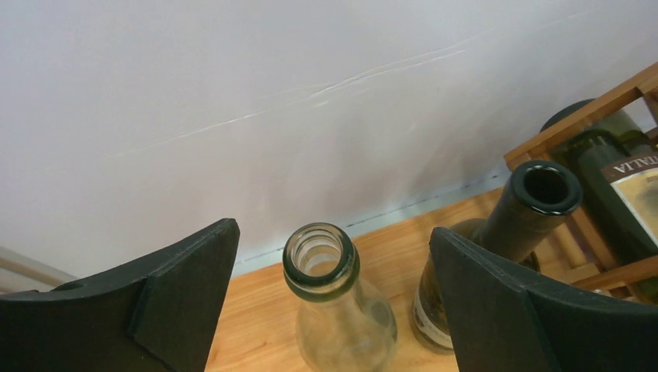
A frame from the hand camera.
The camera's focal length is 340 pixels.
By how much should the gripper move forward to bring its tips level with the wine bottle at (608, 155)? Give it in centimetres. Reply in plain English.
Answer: In the pointing direction, the distance still to close between the jaws and the wine bottle at (608, 155) is 12.3cm.
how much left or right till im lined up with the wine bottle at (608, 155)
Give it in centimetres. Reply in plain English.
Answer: To be in line with the wine bottle at (608, 155), the fingertips should slide 22.8cm right.
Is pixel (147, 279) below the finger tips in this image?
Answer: Yes.
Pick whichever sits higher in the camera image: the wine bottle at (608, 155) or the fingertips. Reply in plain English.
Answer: In the camera image, the wine bottle at (608, 155) appears higher than the fingertips.
